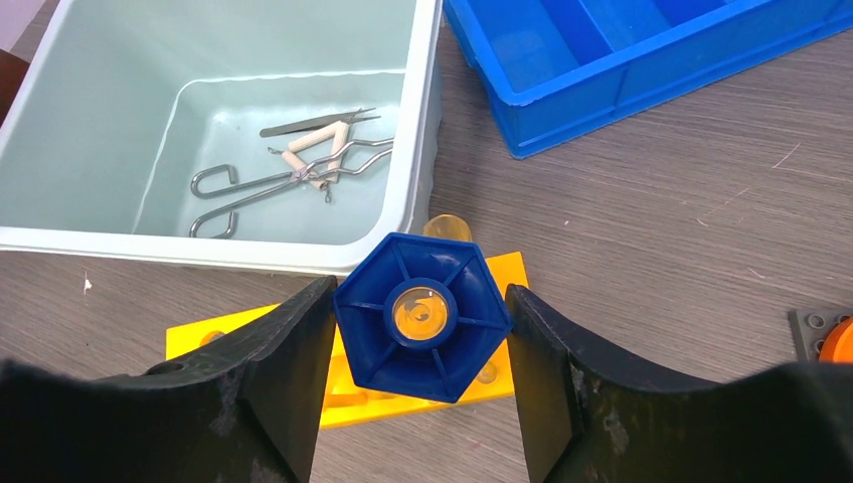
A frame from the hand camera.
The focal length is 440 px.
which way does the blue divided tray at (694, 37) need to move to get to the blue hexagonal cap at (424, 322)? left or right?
left
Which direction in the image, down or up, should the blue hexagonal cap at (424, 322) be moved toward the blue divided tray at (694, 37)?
up
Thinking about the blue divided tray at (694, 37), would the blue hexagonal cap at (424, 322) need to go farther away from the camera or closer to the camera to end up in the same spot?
farther
